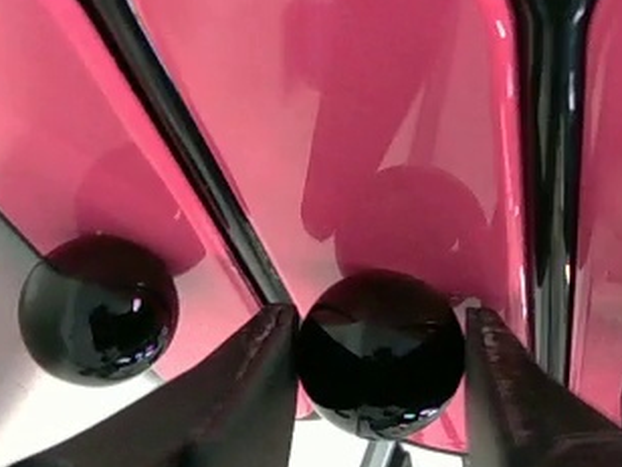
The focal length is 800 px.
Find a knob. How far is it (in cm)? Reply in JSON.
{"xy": [97, 298], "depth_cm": 14.9}
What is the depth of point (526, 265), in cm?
13.0
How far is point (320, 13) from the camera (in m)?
0.096
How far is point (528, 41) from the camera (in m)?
0.093
